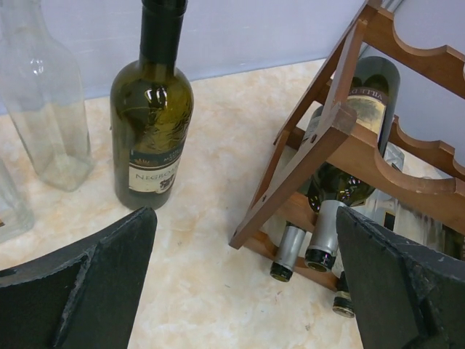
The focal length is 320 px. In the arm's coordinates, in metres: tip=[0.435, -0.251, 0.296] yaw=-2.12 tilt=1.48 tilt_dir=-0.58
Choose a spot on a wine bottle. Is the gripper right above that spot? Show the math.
Wine bottle: at (150, 96)
Going straight down, the gripper lands at: (180, 319)
Gap right in the picture ~ -0.063 m
Gap up in the picture ~ 0.130 m
Picture right, in the arm's axes = (cos(yaw), sin(yaw)) = (cos(-2.12), sin(-2.12)) = (-0.522, -0.853)
Picture up, in the arm's axes = (-sin(yaw), cos(yaw)) = (0.853, -0.522)
Move = gap right * picture right + gap up * picture up = -0.063 * (-0.522, -0.853) + 0.130 * (0.853, -0.522) = (0.144, -0.014) m
Target = tip + move = (0.435, -0.251) + (0.144, -0.014) = (0.579, -0.265) m
Length of the move = sqrt(0.144**2 + (-0.014)**2) = 0.145 m
Lined up (within 0.02 m)? 0.145 >= 0.02, so no
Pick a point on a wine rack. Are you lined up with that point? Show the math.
Wine rack: at (448, 199)
Going straight down, the gripper lands at: (180, 319)
Gap right in the picture ~ 0.170 m
Gap up in the picture ~ 0.051 m
Picture right, in the arm's axes = (cos(yaw), sin(yaw)) = (cos(-2.12), sin(-2.12)) = (-0.522, -0.853)
Picture up, in the arm's axes = (-sin(yaw), cos(yaw)) = (0.853, -0.522)
Move = gap right * picture right + gap up * picture up = 0.170 * (-0.522, -0.853) + 0.051 * (0.853, -0.522) = (-0.045, -0.172) m
Target = tip + move = (0.435, -0.251) + (-0.045, -0.172) = (0.390, -0.423) m
Length of the move = sqrt((-0.045)**2 + (-0.172)**2) = 0.178 m
Lined up (within 0.02 m)? 0.178 >= 0.02, so no
